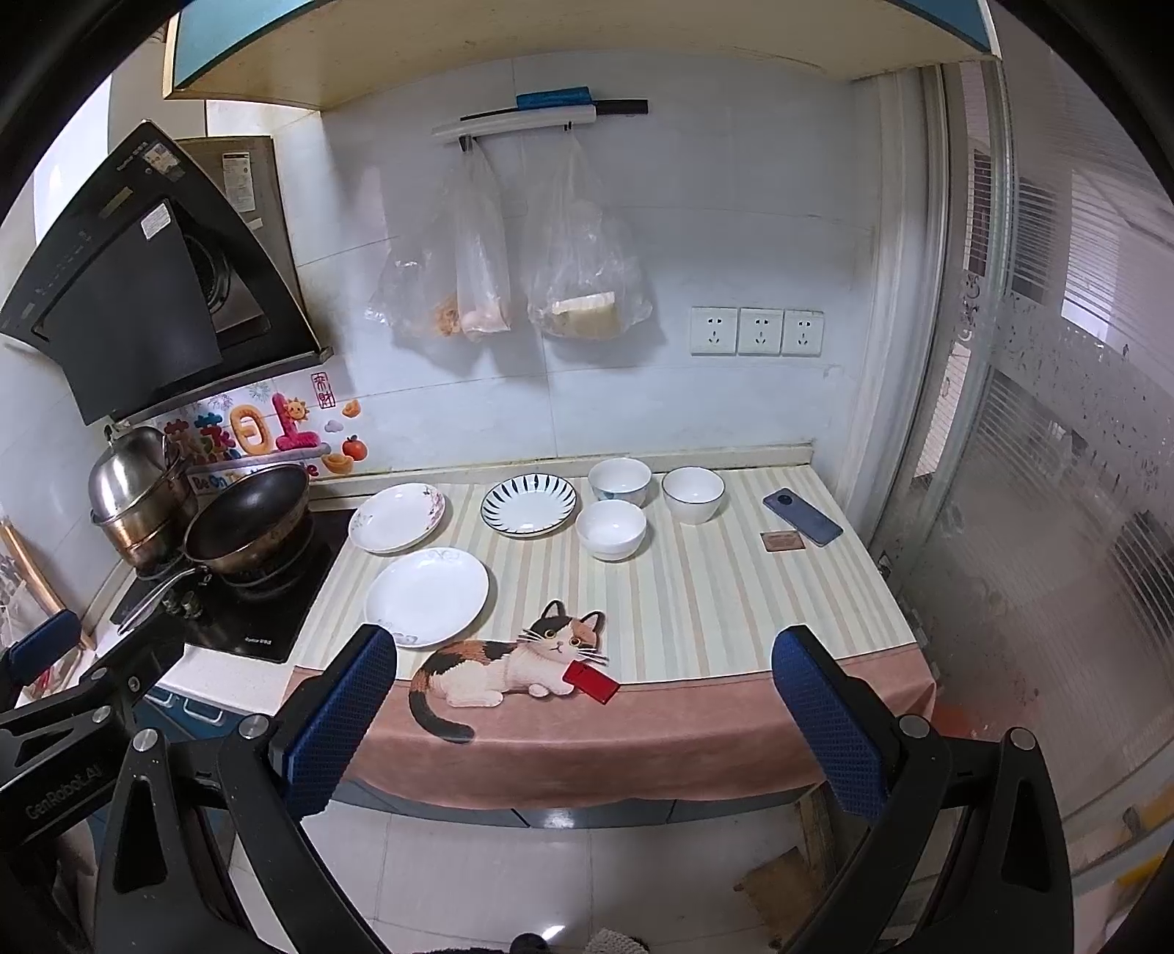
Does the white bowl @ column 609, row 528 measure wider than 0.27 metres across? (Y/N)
N

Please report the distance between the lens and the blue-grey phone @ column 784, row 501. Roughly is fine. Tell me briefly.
Looking through the camera, the blue-grey phone @ column 784, row 501 is about 0.83 metres away.

